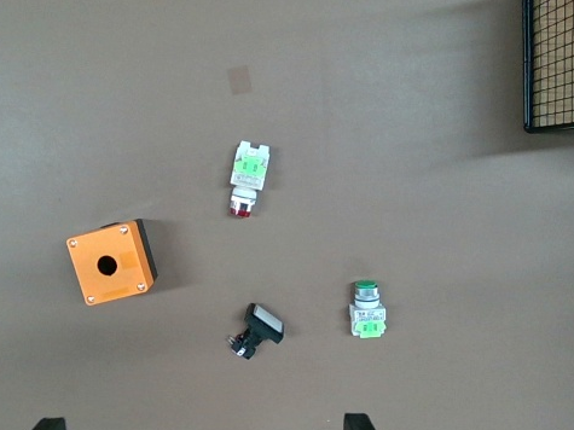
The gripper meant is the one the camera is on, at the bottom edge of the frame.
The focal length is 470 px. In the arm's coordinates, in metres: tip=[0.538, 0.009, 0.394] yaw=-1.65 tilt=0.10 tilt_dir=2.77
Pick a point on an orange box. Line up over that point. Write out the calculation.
Orange box: pixel (111, 259)
Spot straight below the gripper: (239, 239)
Offset right in the image ≈ -0.139 m
Offset up in the image ≈ -0.012 m
Image right, in the arm's axes = (cos(yaw), sin(yaw)) = (cos(-1.65), sin(-1.65)) = (-0.079, -0.997)
Image up, in the arm's axes = (-sin(yaw), cos(yaw)) = (0.997, -0.079)
Move = offset right · image right + offset up · image up = -0.139 · (-0.079, -0.997) + (-0.012) · (0.997, -0.079) = (-0.001, 0.140) m
Target = tip + move = (0.538, 0.009) + (-0.001, 0.140) = (0.537, 0.149) m
Length of the move = √((-0.001)² + 0.140²) = 0.140 m
Lined up to begin with (within 0.02 m)? 0.140 ≥ 0.02, so no
